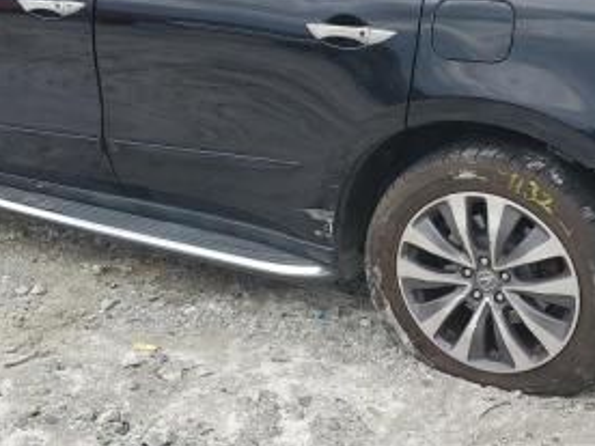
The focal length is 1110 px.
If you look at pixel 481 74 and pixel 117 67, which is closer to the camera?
pixel 481 74

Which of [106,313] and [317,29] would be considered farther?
[106,313]

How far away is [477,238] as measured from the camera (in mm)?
3263

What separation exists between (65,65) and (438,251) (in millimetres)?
1468

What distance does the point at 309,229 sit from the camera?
357 cm

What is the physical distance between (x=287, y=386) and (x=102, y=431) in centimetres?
59

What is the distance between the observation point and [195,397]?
3.45 metres

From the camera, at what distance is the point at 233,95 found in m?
3.51

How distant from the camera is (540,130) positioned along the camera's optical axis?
9.79 feet

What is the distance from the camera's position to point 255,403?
11.2 ft

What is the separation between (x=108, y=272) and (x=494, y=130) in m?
1.78

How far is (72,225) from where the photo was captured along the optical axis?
4.00m

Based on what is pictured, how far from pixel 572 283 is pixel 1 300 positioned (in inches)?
82.9

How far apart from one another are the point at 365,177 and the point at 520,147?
536 millimetres

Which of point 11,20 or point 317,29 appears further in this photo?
point 11,20

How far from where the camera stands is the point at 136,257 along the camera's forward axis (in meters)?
4.41

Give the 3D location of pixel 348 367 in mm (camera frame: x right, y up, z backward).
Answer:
(165, -464, -3592)

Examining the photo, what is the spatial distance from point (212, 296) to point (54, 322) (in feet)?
1.84

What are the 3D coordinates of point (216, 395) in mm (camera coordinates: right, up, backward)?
(-248, -530, -3456)

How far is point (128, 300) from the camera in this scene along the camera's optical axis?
4066 millimetres

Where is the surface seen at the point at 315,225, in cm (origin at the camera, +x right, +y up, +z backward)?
(6, -1, -355)
